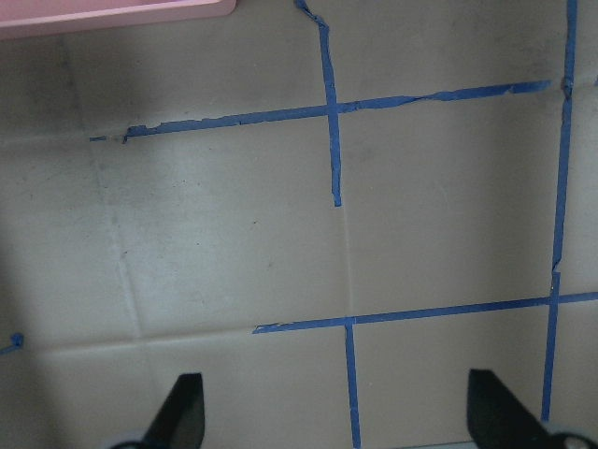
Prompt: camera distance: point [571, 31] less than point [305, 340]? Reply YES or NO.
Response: YES

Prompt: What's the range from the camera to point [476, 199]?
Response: 46.6 cm

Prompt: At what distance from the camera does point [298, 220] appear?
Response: 47.2 cm

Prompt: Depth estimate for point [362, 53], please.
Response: 42.3 cm

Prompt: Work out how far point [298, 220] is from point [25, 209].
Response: 29.5 cm

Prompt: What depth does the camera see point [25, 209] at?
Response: 46.7 cm

